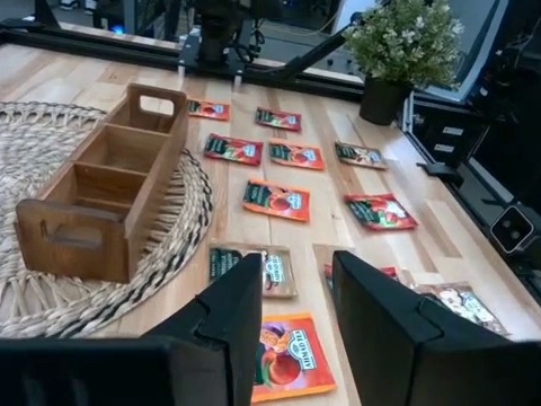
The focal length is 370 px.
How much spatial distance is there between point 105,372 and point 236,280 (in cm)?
5.0

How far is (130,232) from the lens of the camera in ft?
0.863

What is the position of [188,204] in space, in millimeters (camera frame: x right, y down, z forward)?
(-84, 2, 377)

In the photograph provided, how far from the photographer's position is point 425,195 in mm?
503

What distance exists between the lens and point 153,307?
0.277 m

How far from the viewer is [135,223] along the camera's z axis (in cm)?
27.3

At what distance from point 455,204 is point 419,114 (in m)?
0.330

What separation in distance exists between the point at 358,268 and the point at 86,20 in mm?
3322

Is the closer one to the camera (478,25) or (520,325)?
(520,325)

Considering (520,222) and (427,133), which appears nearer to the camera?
(520,222)

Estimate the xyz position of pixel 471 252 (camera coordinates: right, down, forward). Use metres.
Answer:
(0.232, 0.057, 0.420)

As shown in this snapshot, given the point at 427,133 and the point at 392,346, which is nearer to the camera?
the point at 392,346

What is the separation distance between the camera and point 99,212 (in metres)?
0.249

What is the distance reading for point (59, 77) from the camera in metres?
0.569

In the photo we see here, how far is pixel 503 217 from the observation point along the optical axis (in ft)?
1.409

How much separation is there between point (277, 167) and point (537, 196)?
2.162m

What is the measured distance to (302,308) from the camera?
0.307m
